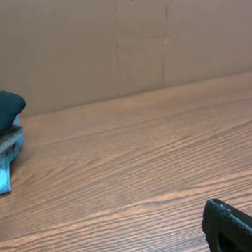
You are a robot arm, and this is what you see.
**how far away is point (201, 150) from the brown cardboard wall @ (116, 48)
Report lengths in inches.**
Just about 13.1 inches.

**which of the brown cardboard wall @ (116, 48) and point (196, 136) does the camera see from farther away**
the brown cardboard wall @ (116, 48)

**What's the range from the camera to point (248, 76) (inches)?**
It's about 29.5 inches away.

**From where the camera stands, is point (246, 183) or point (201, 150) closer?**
It's point (246, 183).

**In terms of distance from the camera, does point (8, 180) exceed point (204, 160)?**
No.

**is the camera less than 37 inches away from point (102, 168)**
Yes.

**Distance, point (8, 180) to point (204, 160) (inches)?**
approx 12.6 inches

